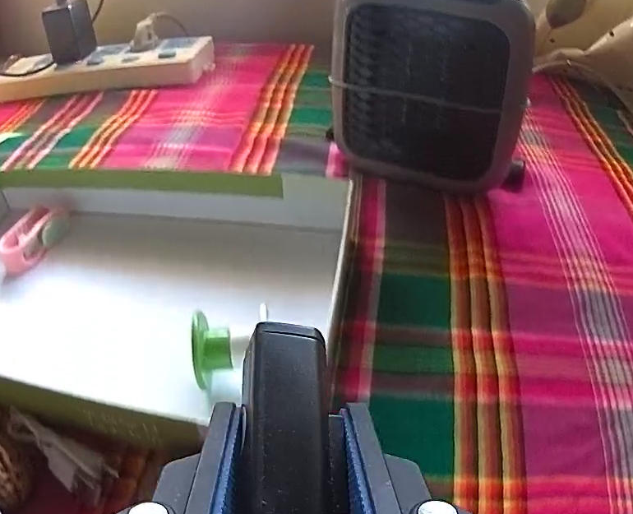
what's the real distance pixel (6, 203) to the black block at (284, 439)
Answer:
Approximately 29.8 cm.
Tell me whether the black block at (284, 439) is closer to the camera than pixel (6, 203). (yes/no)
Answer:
yes
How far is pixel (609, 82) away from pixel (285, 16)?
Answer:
I get 37.1 cm.
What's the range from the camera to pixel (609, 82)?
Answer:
It's about 44.7 cm away.
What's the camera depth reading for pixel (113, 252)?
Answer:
I'd estimate 27.1 cm.
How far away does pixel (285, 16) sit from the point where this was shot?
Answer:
Looks like 55.1 cm.
